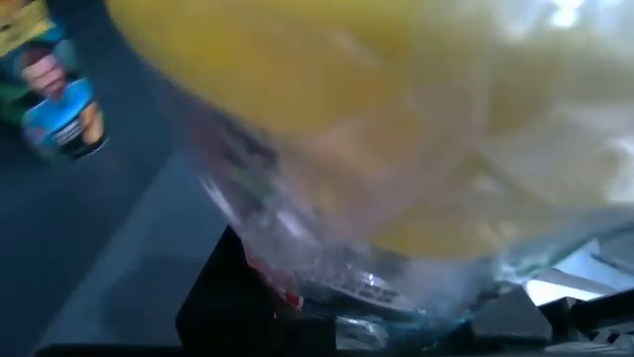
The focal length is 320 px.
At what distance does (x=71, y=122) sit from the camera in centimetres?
28.0

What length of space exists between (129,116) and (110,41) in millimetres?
132

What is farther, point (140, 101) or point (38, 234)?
point (140, 101)

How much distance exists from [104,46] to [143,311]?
0.330 m

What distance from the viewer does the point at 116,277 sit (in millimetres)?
253

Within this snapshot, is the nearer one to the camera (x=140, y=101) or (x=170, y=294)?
(x=170, y=294)

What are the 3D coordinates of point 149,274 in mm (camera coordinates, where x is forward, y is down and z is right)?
(259, 71, -130)

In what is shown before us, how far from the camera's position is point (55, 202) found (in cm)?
27.8

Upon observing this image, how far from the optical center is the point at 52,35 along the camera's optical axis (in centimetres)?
24.2

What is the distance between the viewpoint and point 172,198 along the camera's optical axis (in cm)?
30.2

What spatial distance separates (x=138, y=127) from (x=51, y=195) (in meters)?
0.100

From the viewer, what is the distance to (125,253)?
265 mm

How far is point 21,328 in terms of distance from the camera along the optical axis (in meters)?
0.223

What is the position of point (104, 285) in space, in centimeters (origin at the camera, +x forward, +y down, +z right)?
(24.8, 7.6, -15.8)

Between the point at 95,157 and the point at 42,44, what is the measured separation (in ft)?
0.348

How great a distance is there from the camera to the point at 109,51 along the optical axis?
1.297 feet

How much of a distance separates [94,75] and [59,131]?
0.401 feet

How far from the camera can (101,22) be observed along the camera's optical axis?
40.1cm

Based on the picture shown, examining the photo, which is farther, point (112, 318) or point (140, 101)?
point (140, 101)

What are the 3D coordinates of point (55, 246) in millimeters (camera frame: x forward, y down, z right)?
(257, 49, -202)
